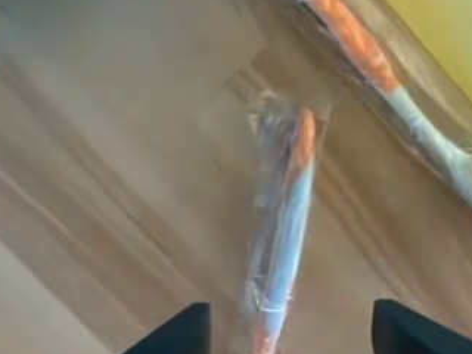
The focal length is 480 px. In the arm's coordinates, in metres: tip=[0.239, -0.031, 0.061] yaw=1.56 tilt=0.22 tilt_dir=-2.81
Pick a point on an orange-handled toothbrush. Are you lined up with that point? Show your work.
Orange-handled toothbrush: at (276, 223)
Where the gripper would land: (297, 259)
Gap right in the image: about -0.007 m
Gap up in the image: about 0.013 m
Image right, in the arm's axes = (cos(yaw), sin(yaw)) = (cos(1.56), sin(1.56)) = (0.011, 1.000)
Image up, in the arm's axes = (-sin(yaw), cos(yaw)) = (-1.000, 0.011)
Move = gap right * image right + gap up * image up = -0.007 * (0.011, 1.000) + 0.013 * (-1.000, 0.011) = (-0.013, -0.007) m
New position = tip + move = (0.239, -0.031) + (-0.013, -0.007) = (0.226, -0.038) m
Distance to move = sqrt((-0.013)^2 + (-0.007)^2) = 0.015 m
Lined up (within 0.02 m)? 0.015 < 0.02, so yes
